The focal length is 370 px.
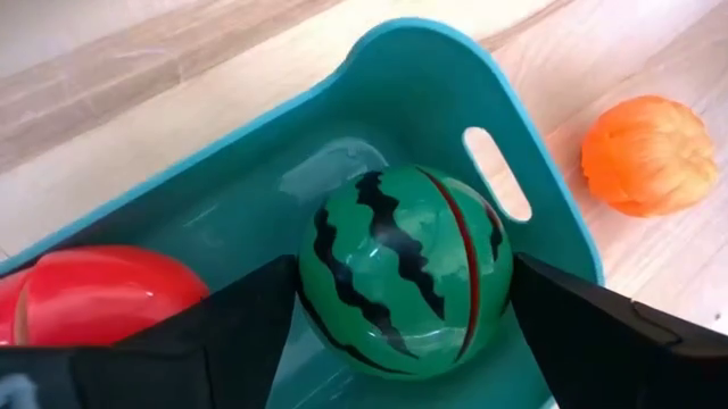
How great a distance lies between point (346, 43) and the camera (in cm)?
14.2

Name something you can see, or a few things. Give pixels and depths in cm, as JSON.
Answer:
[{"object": "striped round green toy watermelon", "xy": [404, 267], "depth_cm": 8.7}, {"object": "red plastic tomato", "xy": [97, 297], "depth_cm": 7.2}]

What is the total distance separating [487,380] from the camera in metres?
0.112

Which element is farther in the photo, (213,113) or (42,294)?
(213,113)

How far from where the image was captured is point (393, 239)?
0.289 ft

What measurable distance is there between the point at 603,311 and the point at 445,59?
7.0 cm

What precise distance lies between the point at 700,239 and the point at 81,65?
0.957 ft

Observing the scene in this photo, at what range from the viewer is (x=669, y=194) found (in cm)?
14.4

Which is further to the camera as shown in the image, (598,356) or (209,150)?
(209,150)

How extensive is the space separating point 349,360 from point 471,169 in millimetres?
73

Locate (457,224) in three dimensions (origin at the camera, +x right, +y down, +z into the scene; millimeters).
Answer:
(23, 4, 91)

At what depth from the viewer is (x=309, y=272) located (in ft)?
0.313

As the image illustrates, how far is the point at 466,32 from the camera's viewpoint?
0.159 metres

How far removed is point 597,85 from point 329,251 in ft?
0.551

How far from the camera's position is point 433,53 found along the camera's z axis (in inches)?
3.82

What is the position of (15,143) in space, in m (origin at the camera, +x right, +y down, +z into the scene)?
(-0.105, -0.019, 0.109)

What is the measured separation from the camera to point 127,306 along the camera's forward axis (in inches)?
2.88

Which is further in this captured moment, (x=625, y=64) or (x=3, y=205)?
(x=625, y=64)
